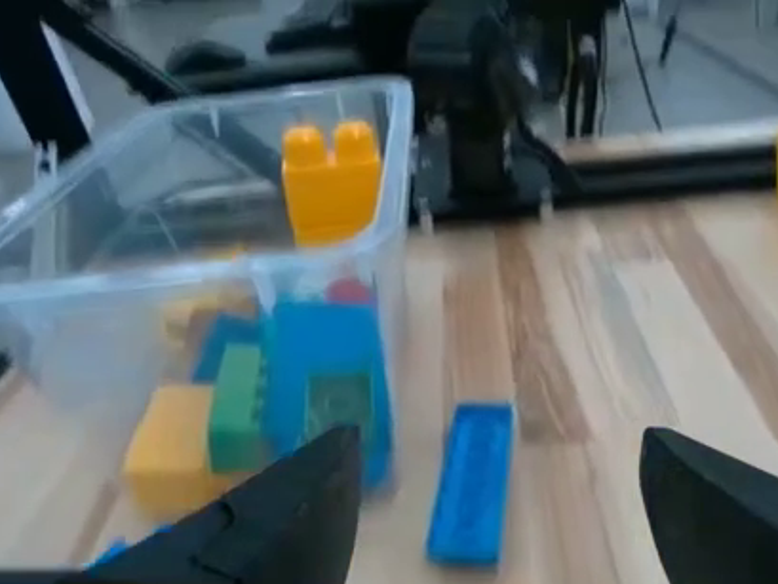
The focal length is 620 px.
Q1. If the green block @ <240, 453> swapped spots with whatever lies at the centre of the frame, would the centre item head left or right?
A1. Left

Q2. To hide the green block @ <240, 453>, which half of the photo should you cover, the left or right?
A2. Left

Q3. If the camera swivels sideways, in which direction, left or right, is the small yellow block @ <172, 484> lost before it is ever centred?
A3. Right

Q4. If the camera panned right, would the small yellow block @ <172, 484>'s distance from the centre of the view grow?
A4. Yes

